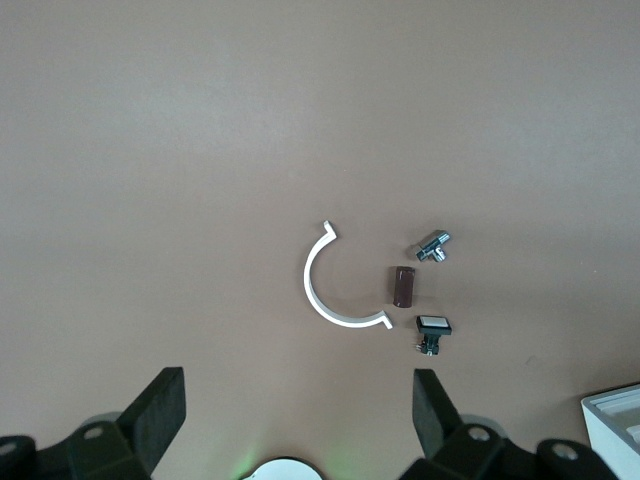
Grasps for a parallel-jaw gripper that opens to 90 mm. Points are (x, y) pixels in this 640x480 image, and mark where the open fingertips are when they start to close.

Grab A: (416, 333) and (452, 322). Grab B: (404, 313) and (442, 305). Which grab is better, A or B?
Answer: A

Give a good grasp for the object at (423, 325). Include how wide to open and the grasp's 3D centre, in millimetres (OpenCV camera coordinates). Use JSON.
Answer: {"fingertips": [[415, 335], [453, 333]], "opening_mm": 61, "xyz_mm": [181, 147, 630]}

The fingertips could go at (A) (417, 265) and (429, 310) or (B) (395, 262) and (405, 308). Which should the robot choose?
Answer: B

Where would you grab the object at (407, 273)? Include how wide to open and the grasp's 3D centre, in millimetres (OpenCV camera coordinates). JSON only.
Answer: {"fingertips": [[387, 284], [416, 286]], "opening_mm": 47, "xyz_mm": [126, 65, 616]}

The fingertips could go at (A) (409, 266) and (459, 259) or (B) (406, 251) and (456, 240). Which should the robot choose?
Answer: B

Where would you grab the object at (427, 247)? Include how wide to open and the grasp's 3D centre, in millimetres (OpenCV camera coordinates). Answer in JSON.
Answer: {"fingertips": [[423, 234], [445, 263]], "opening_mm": 59, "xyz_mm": [174, 7, 604]}

